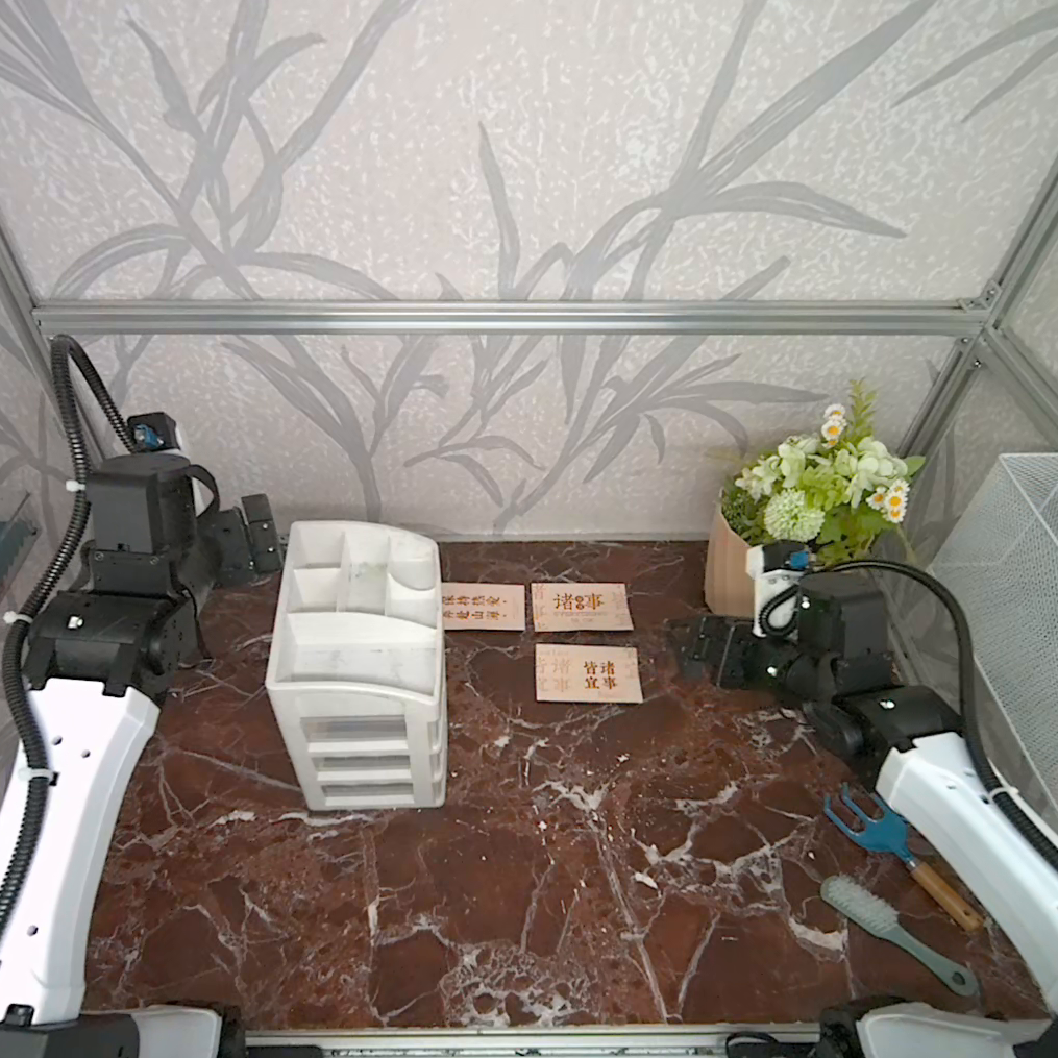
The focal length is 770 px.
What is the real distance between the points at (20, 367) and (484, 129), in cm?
63.8
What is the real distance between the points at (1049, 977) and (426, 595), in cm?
62.9
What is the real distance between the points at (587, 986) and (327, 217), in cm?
90.6
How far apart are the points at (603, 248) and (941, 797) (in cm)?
70.9
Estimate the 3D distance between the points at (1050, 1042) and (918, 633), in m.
0.839
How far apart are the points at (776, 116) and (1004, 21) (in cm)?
21.4
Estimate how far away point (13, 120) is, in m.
0.807
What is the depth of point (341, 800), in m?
0.933
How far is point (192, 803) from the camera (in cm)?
94.9
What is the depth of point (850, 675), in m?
0.616
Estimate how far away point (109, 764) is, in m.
0.449
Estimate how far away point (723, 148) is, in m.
0.837
